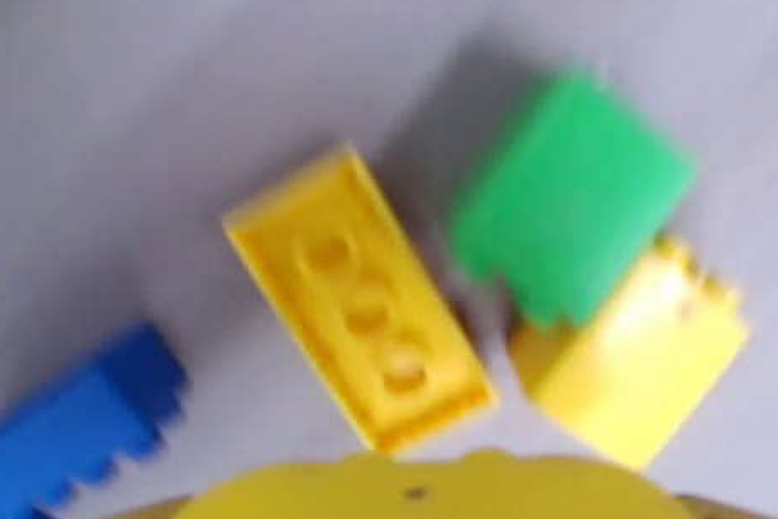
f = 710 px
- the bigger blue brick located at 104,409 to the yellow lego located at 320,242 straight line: 5.9 cm
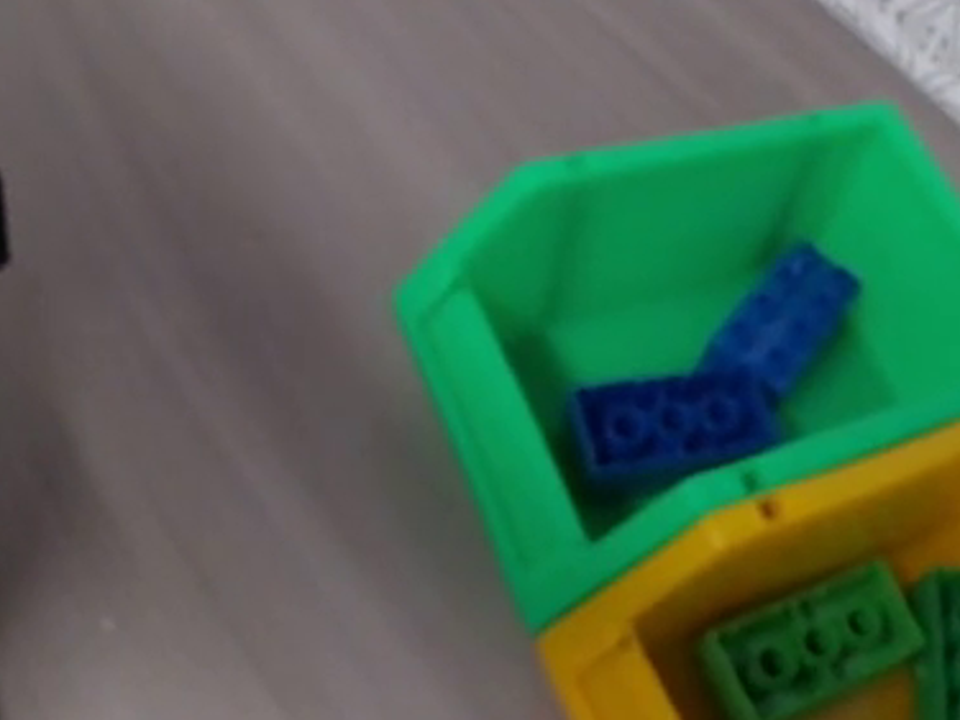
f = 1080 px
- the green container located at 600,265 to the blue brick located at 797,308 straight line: 7.4 cm
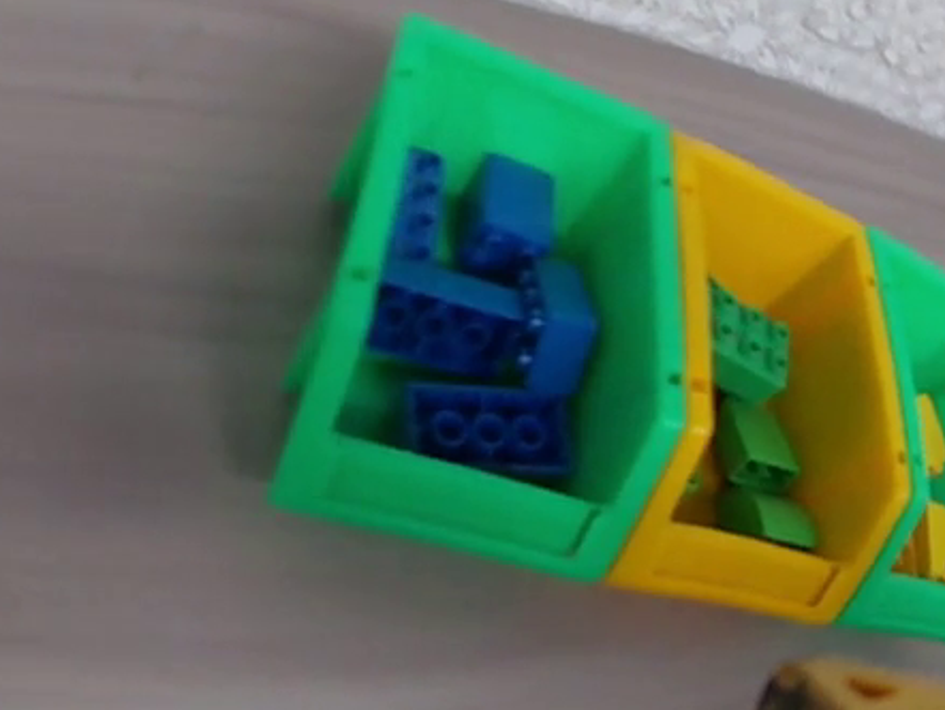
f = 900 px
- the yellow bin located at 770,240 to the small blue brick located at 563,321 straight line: 13.6 cm
